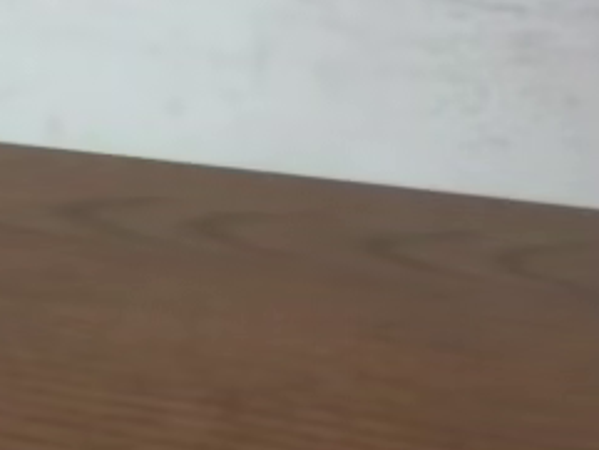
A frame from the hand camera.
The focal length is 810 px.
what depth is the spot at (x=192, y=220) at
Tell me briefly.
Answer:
The camera is separated from the spot at (x=192, y=220) by 21.3 inches.
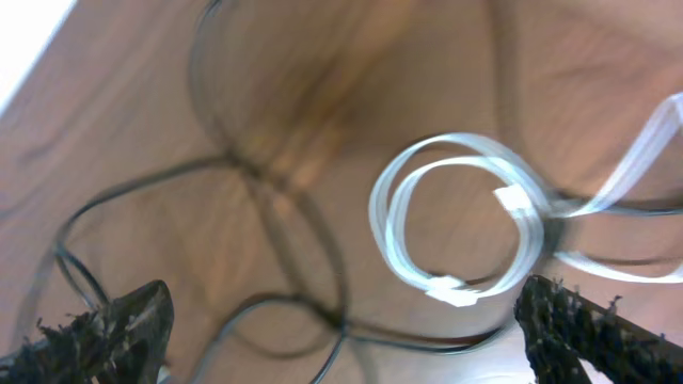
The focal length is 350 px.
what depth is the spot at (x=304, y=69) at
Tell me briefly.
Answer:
The camera is separated from the spot at (x=304, y=69) by 12.3 inches.
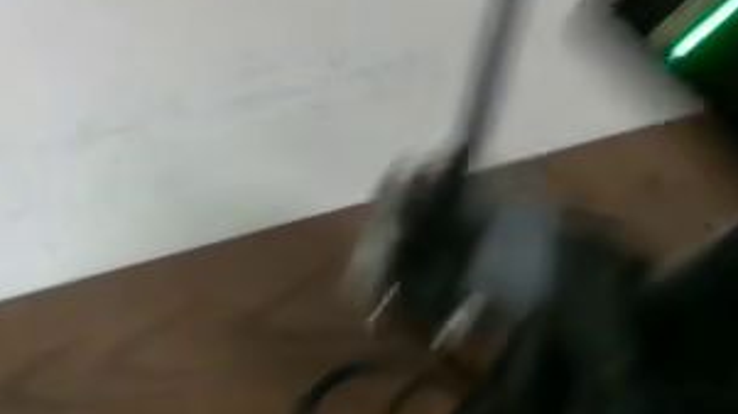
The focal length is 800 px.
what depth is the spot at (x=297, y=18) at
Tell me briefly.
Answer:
The camera is separated from the spot at (x=297, y=18) by 24.2 inches.
